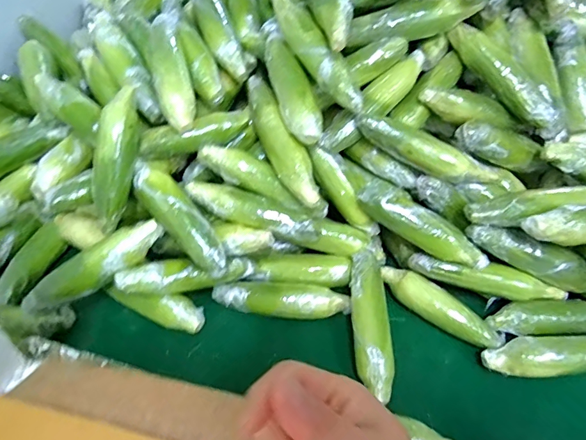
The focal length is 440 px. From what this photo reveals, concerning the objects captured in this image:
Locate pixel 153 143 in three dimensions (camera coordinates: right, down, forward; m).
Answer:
(-0.215, -0.118, 0.679)

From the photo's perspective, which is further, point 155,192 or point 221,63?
point 221,63

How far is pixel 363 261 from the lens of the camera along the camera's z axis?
27.94 inches

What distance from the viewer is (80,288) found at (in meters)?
0.64

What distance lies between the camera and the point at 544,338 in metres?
0.66

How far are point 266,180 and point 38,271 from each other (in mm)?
404

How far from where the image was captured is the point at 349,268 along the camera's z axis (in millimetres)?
725

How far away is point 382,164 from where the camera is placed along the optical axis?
28.06 inches

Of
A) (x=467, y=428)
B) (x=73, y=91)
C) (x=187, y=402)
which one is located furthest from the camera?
(x=73, y=91)

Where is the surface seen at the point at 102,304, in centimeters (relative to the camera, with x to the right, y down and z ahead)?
(-31.0, 13.7, 71.2)

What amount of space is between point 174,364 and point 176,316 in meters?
0.07

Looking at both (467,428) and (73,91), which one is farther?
(73,91)

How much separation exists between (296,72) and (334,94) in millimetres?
71

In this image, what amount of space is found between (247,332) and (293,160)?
0.28 m

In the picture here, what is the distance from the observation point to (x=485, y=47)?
2.304 feet

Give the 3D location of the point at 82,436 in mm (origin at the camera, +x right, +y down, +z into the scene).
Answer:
(-157, 161, 327)

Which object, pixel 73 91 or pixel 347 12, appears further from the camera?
pixel 73 91

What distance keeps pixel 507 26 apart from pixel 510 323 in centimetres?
50.7

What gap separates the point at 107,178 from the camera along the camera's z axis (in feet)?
2.07

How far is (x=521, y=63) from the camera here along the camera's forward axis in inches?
28.43

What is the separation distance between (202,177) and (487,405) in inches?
21.97

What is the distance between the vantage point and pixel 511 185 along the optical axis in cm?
74.9

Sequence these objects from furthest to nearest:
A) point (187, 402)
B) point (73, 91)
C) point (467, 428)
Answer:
point (73, 91)
point (467, 428)
point (187, 402)
